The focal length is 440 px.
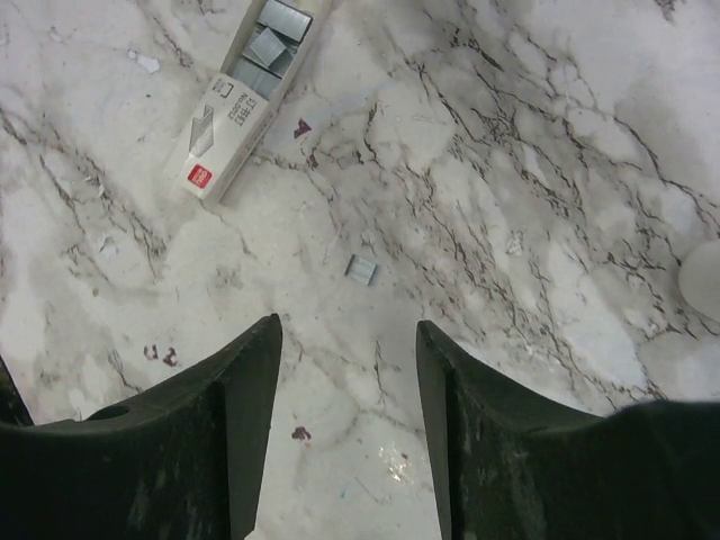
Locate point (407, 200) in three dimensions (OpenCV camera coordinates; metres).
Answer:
(0.021, -0.034, 0.210)

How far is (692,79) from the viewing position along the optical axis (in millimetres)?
191

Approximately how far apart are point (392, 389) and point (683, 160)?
16.9 cm

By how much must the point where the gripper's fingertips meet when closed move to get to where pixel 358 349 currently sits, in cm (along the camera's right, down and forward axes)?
(0.3, 1.8, 6.9)

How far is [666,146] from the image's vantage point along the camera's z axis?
194mm

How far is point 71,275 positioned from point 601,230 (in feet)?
0.884

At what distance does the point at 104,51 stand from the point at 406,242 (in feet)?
0.604

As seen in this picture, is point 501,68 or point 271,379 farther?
point 501,68

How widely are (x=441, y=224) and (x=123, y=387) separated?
189 mm

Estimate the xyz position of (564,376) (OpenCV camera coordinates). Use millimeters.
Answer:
(94, 49, 206)

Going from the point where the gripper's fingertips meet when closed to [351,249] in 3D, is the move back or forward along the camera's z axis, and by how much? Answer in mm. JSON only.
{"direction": "forward", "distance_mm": 66}

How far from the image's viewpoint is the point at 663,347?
0.200m

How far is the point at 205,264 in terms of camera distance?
0.740 ft

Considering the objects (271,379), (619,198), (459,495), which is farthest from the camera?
(619,198)

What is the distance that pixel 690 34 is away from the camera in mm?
189

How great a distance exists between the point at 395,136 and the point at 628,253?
0.392 feet

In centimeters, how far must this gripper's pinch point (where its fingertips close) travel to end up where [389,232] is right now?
7.7

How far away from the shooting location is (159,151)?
22.4 centimetres

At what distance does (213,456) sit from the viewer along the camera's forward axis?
0.084 m

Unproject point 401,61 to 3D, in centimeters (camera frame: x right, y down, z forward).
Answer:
(1.8, -9.9, 20.6)

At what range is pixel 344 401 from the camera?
22.1 cm

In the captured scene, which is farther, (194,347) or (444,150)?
(194,347)

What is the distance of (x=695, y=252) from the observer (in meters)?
0.187

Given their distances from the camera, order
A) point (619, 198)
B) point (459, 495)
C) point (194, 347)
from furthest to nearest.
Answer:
1. point (194, 347)
2. point (619, 198)
3. point (459, 495)

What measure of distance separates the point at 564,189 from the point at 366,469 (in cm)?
16.6

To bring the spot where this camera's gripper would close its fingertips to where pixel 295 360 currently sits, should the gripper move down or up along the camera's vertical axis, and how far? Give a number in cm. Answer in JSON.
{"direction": "down", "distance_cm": 2.5}

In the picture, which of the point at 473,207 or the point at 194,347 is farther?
the point at 194,347
